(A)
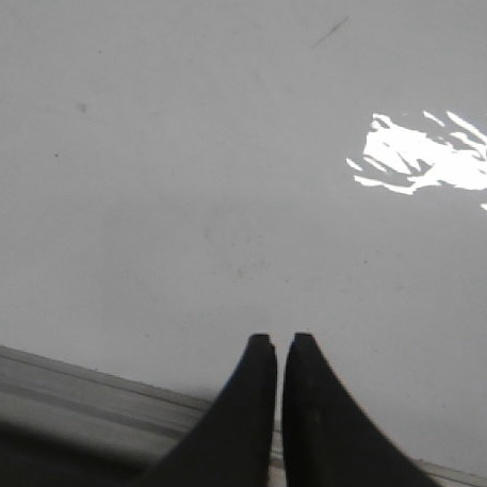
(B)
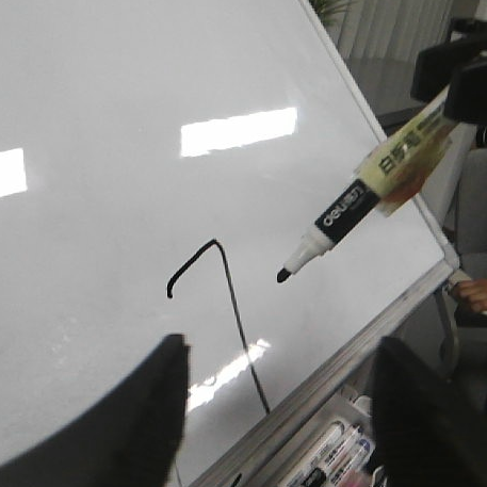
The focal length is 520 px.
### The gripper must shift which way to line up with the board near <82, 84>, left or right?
left

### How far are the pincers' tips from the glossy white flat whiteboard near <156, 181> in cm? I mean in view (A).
8.9

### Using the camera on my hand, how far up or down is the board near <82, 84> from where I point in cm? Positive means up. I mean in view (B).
3.6

